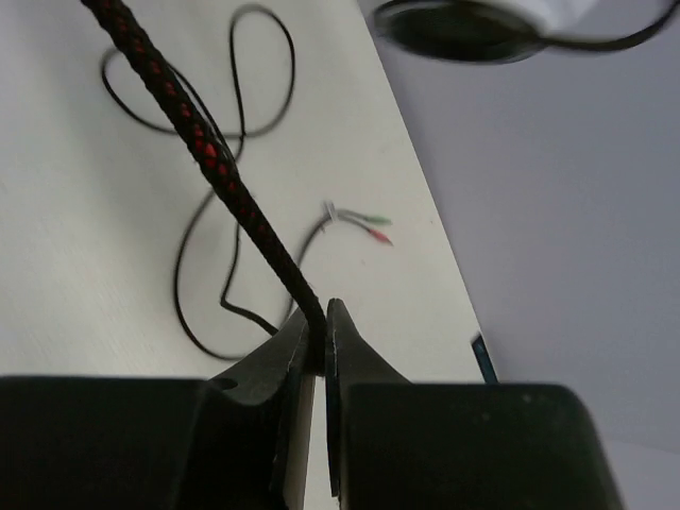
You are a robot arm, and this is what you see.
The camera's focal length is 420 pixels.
Let me know the depth of the spot at pixel column 405, row 167. Answer in cm.
=> 61.7 cm
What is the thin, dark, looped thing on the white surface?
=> It is a thin cable lying in loose loops.
Pick the nearer of the spot at pixel column 134, row 147 and the spot at pixel column 406, row 80.
=> The spot at pixel column 134, row 147
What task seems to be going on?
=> Gripping or handling a cable
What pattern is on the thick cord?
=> It has a dark braided weave with red flecks showing through.
Please estimate how far the spot at pixel column 134, row 147 lies from the small coloured plugs @ column 367, row 225. Answer in cm.
=> 29.4 cm
